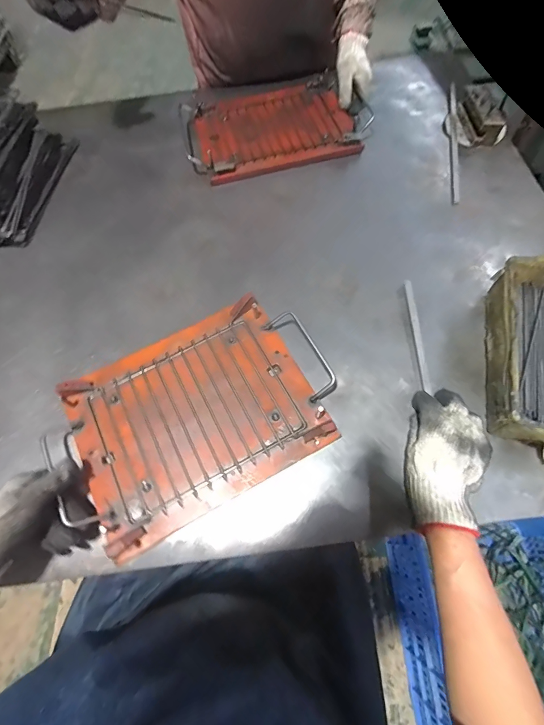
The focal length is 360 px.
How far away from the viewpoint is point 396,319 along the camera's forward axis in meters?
0.548

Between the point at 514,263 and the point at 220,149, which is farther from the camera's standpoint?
the point at 220,149

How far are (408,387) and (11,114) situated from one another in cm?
83.5

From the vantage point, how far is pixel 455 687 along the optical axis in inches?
12.09

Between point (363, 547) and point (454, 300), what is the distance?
78.5 cm

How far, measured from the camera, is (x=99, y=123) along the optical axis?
2.692 feet

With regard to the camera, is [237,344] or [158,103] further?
[158,103]

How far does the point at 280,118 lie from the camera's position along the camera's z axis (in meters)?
0.756

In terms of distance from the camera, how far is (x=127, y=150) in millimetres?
760

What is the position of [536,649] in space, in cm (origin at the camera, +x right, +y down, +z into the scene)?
(65.7, 71.3, 90.0)

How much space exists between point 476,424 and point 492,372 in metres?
0.099

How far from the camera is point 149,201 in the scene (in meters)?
0.660

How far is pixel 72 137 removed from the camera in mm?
794

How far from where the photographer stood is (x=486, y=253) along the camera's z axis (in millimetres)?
586

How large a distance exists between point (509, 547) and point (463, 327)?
79.6 cm

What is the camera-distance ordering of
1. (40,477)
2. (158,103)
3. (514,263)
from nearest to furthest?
(40,477) → (514,263) → (158,103)

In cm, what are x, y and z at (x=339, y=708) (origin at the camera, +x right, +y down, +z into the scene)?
(6.7, 34.8, 36.4)

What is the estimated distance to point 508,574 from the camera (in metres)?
0.966

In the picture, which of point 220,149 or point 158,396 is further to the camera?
point 220,149

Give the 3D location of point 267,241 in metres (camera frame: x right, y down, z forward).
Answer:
(-0.008, -0.203, 0.608)

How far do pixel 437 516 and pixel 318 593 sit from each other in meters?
0.212

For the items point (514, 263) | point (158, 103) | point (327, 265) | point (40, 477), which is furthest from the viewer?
point (158, 103)

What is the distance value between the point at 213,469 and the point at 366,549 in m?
0.772
